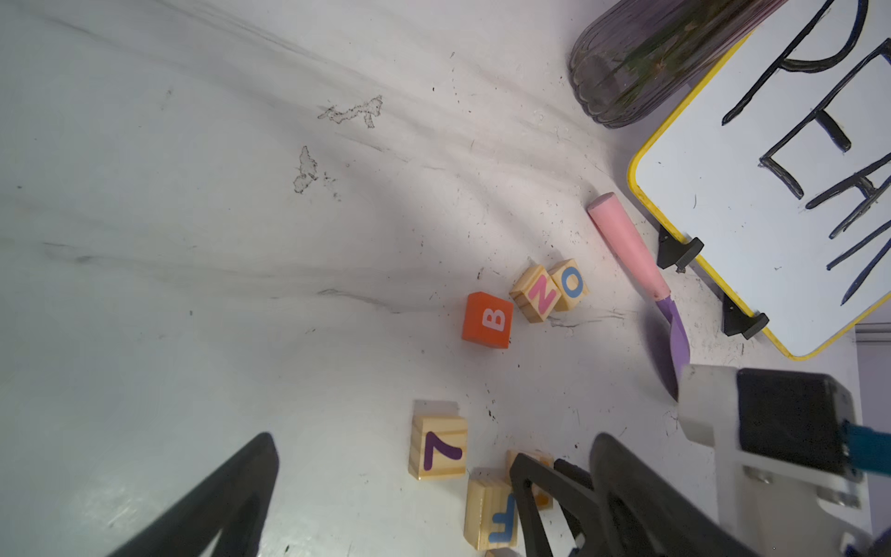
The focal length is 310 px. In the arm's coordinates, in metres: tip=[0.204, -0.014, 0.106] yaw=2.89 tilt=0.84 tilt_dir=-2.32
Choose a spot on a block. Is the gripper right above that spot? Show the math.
Block: pixel (487, 314)
Spot straight below the gripper: (361, 410)
Gap right in the picture ~ 0.076 m
Gap up in the picture ~ 0.051 m
Picture right, in the arm's axes = (cos(yaw), sin(yaw)) = (cos(2.89), sin(2.89)) = (-0.969, 0.249)
Picture up, in the arm's axes = (-sin(yaw), cos(yaw)) = (-0.249, -0.969)
Move = gap right * picture right + gap up * picture up = 0.076 * (-0.969, 0.249) + 0.051 * (-0.249, -0.969) = (-0.086, -0.030) m
Goal = tip + move = (0.204, -0.014) + (-0.086, -0.030) = (0.118, -0.044) m
Length of the move = sqrt((-0.086)**2 + (-0.030)**2) = 0.091 m
Lined up (within 0.02 m)? 0.091 >= 0.02, so no
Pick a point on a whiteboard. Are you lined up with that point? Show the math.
Whiteboard: pixel (771, 182)
Spot straight below the gripper: (361, 410)
Gap right in the picture ~ 0.373 m
Gap up in the picture ~ 0.181 m
Picture right, in the arm's axes = (cos(yaw), sin(yaw)) = (cos(2.89), sin(2.89)) = (-0.969, 0.249)
Picture up, in the arm's axes = (-sin(yaw), cos(yaw)) = (-0.249, -0.969)
Move = gap right * picture right + gap up * picture up = 0.373 * (-0.969, 0.249) + 0.181 * (-0.249, -0.969) = (-0.407, -0.083) m
Goal = tip + move = (0.204, -0.014) + (-0.407, -0.083) = (-0.203, -0.097) m
Length of the move = sqrt((-0.407)**2 + (-0.083)**2) = 0.415 m
Lined up (within 0.02 m)? 0.415 >= 0.02, so no
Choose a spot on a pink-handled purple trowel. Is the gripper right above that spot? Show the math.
Pink-handled purple trowel: pixel (608, 213)
Spot straight below the gripper: (361, 410)
Gap right in the picture ~ 0.207 m
Gap up in the picture ~ 0.143 m
Picture right, in the arm's axes = (cos(yaw), sin(yaw)) = (cos(2.89), sin(2.89)) = (-0.969, 0.249)
Picture up, in the arm's axes = (-sin(yaw), cos(yaw)) = (-0.249, -0.969)
Move = gap right * picture right + gap up * picture up = 0.207 * (-0.969, 0.249) + 0.143 * (-0.249, -0.969) = (-0.236, -0.087) m
Goal = tip + move = (0.204, -0.014) + (-0.236, -0.087) = (-0.032, -0.101) m
Length of the move = sqrt((-0.236)**2 + (-0.087)**2) = 0.252 m
Lined up (within 0.02 m)? 0.252 >= 0.02, so no
